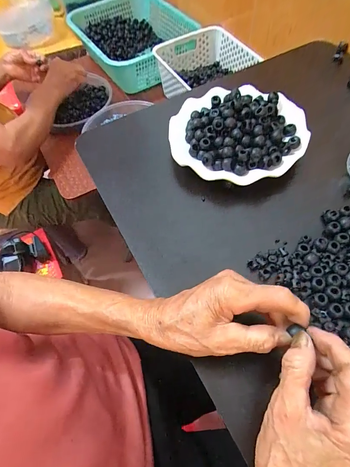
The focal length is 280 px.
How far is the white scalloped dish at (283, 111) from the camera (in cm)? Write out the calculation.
Edges: (168, 133), (311, 133)
Physical span ≈ 18.8 cm
Apparent span = 311 − 168 = 143 px
Distance from the camera = focal length × physical span / apparent span = 280 × 18.8 / 143 = 36.8 cm
